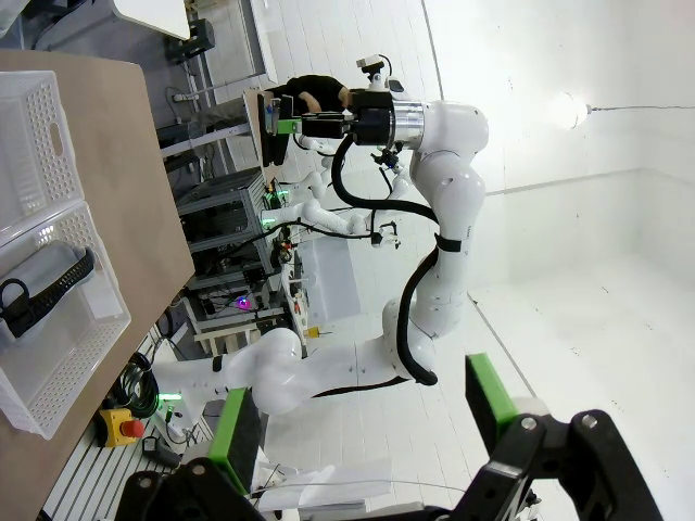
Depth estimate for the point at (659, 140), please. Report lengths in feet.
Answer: 9.8
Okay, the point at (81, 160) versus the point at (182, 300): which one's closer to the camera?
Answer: point at (81, 160)
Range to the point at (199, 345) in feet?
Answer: 9.0
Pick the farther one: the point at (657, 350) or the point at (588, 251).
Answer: point at (588, 251)
